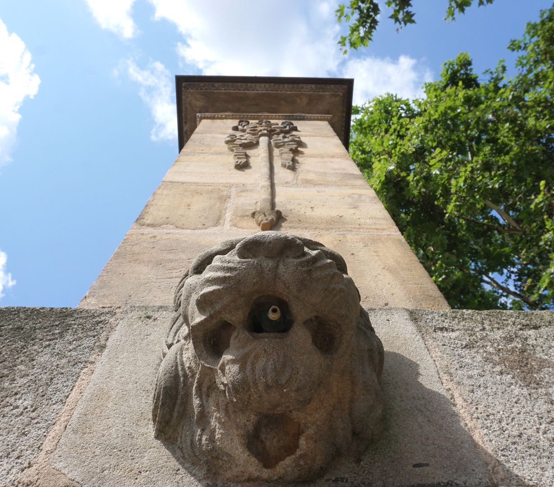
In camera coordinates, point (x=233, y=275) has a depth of 1.050 m.
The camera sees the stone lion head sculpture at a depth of 1.007 m.
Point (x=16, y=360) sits 1.254 m from the camera.
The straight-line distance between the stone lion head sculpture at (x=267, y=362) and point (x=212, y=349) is 0.114 m.
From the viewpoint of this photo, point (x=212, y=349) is 1.074 m away.
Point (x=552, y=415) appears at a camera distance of 1.182 m.
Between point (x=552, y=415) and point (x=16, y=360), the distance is 0.998 m.
